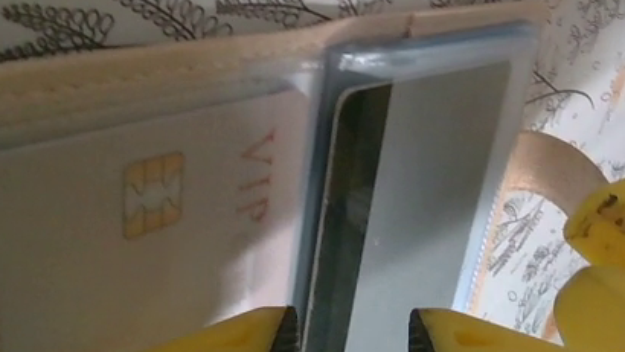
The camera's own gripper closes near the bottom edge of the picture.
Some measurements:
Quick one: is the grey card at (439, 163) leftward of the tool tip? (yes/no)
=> no
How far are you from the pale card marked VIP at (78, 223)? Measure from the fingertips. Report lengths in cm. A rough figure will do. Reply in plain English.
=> From the fingertips, the distance to the pale card marked VIP at (78, 223) comes to 5 cm.
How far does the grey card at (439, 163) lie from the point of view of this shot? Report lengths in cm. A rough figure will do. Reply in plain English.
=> The z-distance from the camera to the grey card at (439, 163) is 14 cm.
